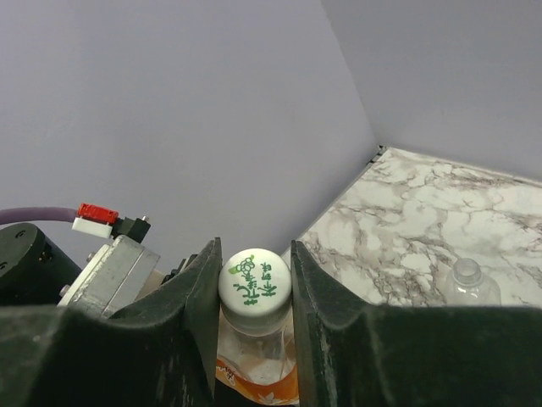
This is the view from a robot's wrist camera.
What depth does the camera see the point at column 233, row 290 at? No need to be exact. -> Around 124 mm.
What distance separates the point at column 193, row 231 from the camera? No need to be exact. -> Around 696 mm.
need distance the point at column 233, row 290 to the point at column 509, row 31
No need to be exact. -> Around 581 mm.
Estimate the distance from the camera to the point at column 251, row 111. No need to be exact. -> Around 679 mm.
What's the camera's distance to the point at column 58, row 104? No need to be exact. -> Around 497 mm.
